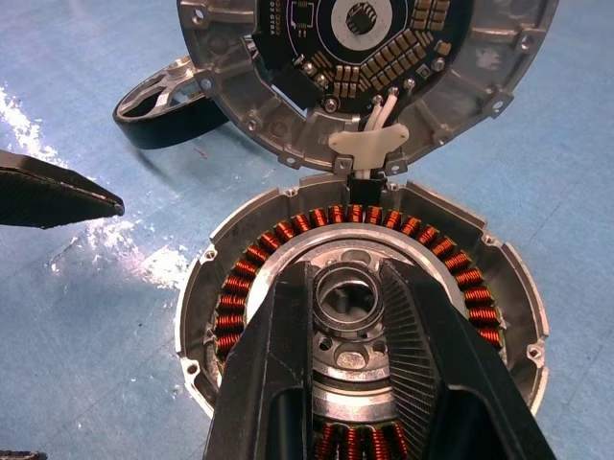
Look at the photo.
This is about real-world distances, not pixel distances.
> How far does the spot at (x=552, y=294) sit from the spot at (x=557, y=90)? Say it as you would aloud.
fifteen centimetres
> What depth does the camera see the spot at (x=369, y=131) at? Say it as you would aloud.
twelve centimetres
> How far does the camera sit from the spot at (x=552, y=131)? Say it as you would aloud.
twenty centimetres
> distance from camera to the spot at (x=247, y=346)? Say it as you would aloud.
seven centimetres
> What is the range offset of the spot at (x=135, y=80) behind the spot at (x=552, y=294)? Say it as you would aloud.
eleven centimetres
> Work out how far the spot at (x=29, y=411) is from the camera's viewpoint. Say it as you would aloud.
twelve centimetres
